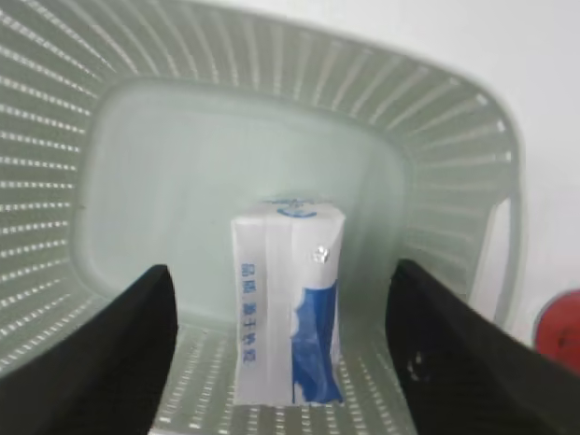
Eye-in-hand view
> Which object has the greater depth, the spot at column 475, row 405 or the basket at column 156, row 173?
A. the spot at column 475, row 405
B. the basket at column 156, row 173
B. the basket at column 156, row 173
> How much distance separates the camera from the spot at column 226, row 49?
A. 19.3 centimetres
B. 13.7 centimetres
A. 19.3 centimetres
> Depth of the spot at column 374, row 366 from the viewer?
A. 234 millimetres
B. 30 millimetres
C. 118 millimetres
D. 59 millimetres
A. 234 millimetres
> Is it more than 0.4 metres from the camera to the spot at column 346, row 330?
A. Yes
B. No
B. No
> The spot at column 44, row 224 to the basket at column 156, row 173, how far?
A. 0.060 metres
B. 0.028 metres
A. 0.060 metres
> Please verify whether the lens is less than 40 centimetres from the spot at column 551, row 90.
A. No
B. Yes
B. Yes
